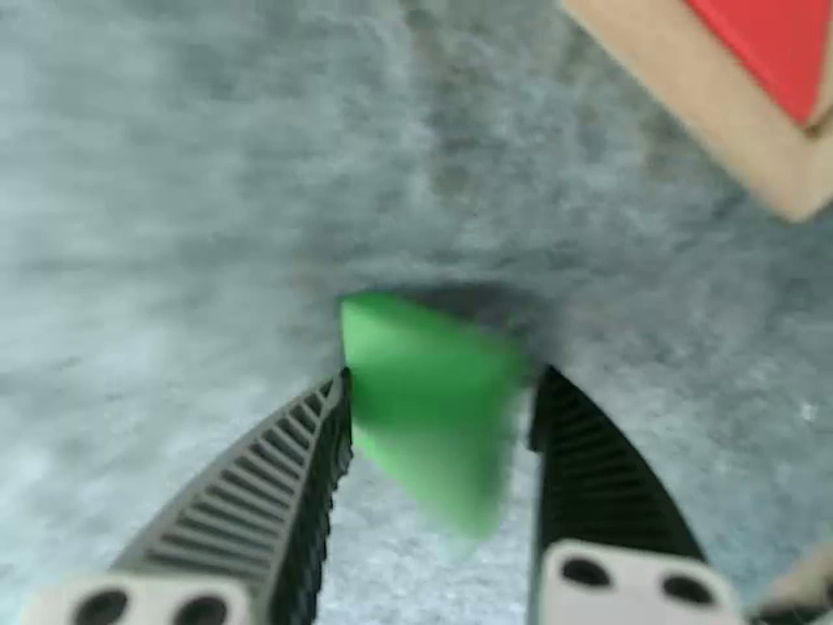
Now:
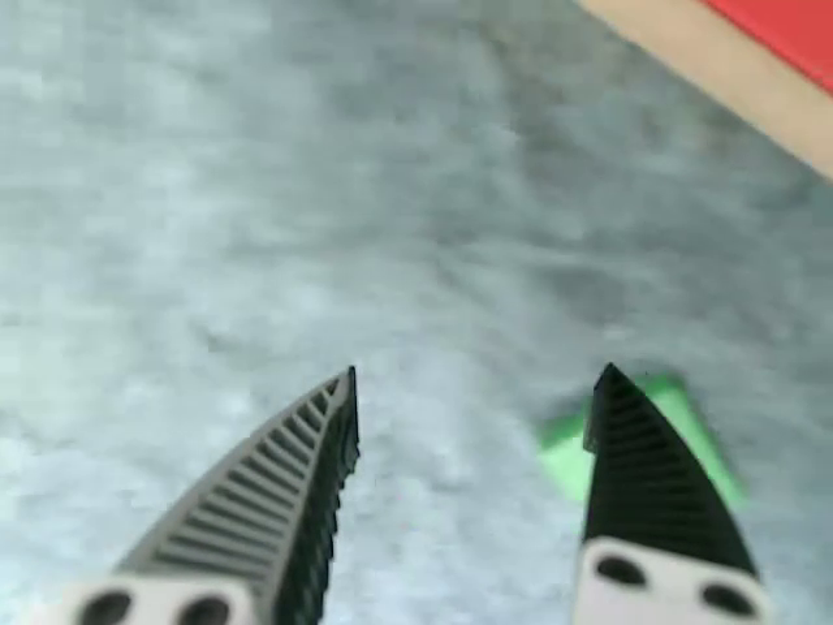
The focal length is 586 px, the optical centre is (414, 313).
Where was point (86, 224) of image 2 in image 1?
out of view
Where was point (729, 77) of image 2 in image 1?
[688, 86]
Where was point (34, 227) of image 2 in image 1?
out of view
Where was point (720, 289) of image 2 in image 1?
[630, 311]
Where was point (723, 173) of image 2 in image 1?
[652, 189]
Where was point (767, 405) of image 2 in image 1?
[657, 421]
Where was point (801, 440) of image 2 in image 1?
[682, 451]
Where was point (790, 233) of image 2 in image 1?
[708, 256]
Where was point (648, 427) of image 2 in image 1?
on the gripper
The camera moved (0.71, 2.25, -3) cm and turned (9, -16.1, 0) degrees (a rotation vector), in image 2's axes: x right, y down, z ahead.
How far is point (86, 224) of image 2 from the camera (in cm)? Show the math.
Same point in image 1: out of view, so can't triangulate
Depth ≈ 15.3 cm
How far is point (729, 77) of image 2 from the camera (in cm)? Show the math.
Same point in image 1: (688, 86)
Lens distortion: small
Without the rotation = (688, 86) rotated by (-9, 16.1, 0) degrees = (903, 154)
Shift in x = 903 - 729 = 174 px
Pixels from centre = 903 - 414 = 489 px
Depth = (focal length · move right - pixels from centre · move ahead) / shift = (586 · 0.71 - 489 · (-3)) / 174 = (416.06 - (-1467)) / 174 = 1883.06 / 174 = 10.8 cm
